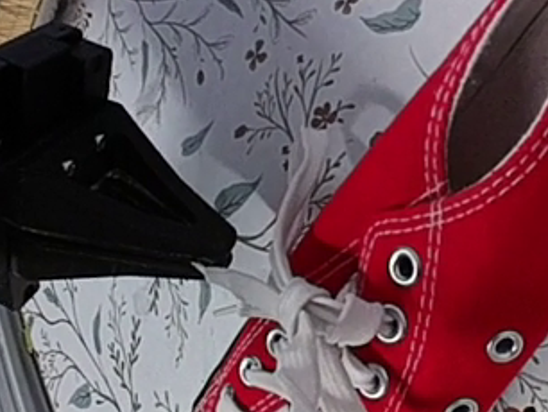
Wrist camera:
How far does the spot at (480, 140) lie from the point of view of this shot? Use centimetres. Answer in JSON.
Answer:
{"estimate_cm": 12.8}
Of the spot at (256, 396) and the spot at (491, 330), which has the smaller depth? Answer in JSON.
Answer:
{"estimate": "spot at (491, 330)"}
So how much further back is the spot at (79, 264) than the spot at (291, 199), then? Use centimetres. Answer in JSON.
Answer:
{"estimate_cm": 3.1}
